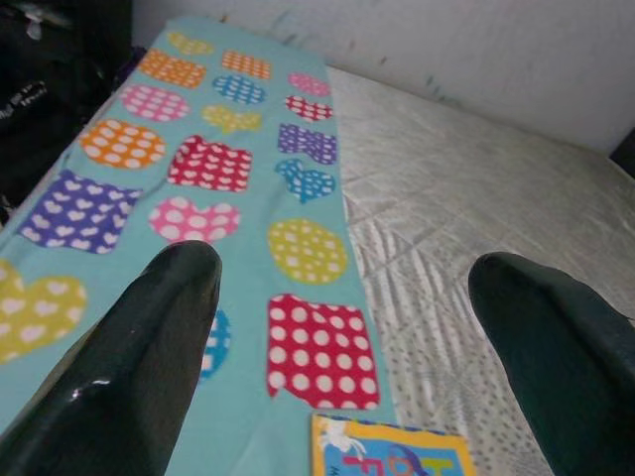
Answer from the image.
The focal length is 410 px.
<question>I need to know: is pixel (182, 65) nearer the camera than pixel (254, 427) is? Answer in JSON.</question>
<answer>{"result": false}</answer>
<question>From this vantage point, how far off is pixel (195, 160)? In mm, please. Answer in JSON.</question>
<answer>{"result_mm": 711}</answer>
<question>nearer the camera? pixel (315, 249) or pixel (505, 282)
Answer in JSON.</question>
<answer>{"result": "pixel (505, 282)"}</answer>
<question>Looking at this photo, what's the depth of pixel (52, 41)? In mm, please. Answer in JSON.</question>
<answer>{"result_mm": 963}</answer>
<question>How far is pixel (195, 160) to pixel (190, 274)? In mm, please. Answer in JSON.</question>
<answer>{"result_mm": 673}</answer>
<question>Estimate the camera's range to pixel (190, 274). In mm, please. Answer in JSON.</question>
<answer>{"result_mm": 83}</answer>
